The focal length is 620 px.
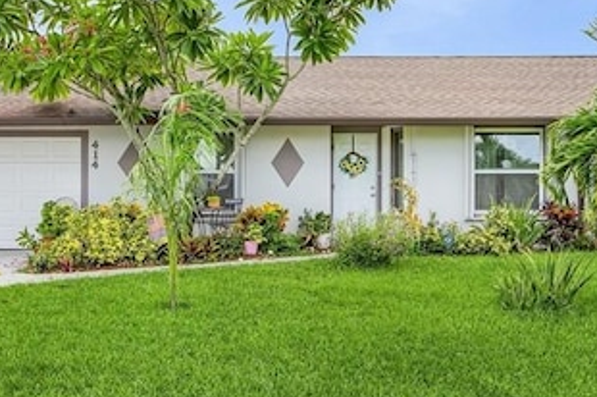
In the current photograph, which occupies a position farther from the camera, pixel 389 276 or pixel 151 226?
pixel 151 226

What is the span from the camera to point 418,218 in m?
11.7

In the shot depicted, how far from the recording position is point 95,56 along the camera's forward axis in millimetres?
8950

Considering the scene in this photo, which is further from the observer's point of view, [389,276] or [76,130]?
[76,130]

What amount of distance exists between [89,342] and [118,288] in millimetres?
2423

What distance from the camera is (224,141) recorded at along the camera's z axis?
1197 cm

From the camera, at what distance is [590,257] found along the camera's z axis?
9816mm

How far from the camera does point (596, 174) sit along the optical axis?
20.7 ft

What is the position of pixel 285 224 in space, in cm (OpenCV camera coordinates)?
(-26, 49, 1146)

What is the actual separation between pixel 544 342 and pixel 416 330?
972 millimetres

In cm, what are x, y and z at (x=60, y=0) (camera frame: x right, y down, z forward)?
(-363, -300, 922)

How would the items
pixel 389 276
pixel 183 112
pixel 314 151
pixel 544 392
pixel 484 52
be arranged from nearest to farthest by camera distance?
pixel 544 392 → pixel 183 112 → pixel 389 276 → pixel 314 151 → pixel 484 52

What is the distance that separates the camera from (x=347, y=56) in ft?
51.6

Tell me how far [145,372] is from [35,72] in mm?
6388

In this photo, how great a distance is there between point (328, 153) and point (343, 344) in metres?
7.59

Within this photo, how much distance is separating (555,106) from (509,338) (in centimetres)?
836

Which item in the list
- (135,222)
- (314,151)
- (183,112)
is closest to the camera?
(183,112)

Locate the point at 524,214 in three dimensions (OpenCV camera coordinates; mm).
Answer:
(3920, 298, 11067)

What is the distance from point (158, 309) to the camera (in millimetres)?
6064

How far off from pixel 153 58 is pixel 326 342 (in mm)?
6855

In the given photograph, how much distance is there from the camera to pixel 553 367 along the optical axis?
170 inches

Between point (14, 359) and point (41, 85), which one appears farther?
point (41, 85)

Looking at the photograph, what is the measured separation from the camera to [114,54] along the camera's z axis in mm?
9251
